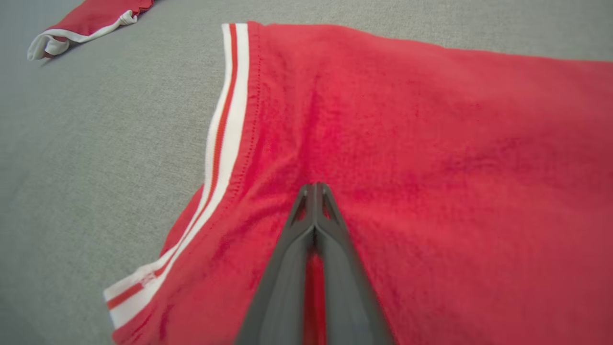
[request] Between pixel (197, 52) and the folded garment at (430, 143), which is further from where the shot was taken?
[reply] pixel (197, 52)
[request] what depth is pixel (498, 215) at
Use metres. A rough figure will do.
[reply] 0.10 m
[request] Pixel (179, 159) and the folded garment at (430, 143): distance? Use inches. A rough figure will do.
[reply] 6 in
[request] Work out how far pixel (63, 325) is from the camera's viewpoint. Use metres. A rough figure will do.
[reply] 0.12 m
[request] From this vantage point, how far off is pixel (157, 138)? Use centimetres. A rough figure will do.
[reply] 16 cm
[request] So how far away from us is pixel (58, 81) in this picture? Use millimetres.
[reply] 260 mm
